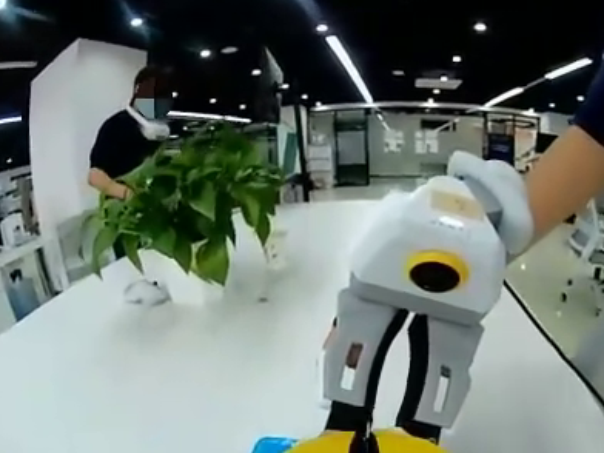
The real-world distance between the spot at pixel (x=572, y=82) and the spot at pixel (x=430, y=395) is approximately 234.7 in.
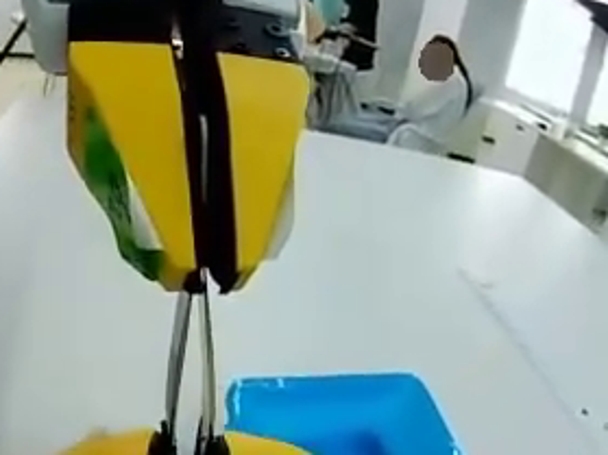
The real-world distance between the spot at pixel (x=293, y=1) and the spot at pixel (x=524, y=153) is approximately 126.1 in.
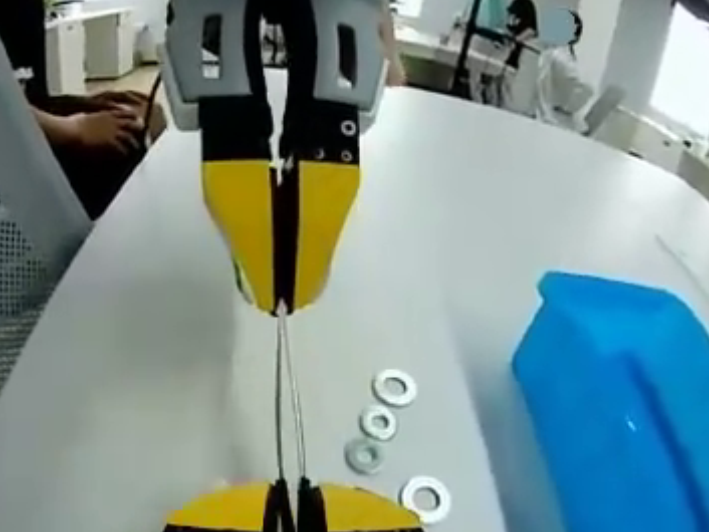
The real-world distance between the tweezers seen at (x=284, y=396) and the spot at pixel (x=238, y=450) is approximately 1.3 in.
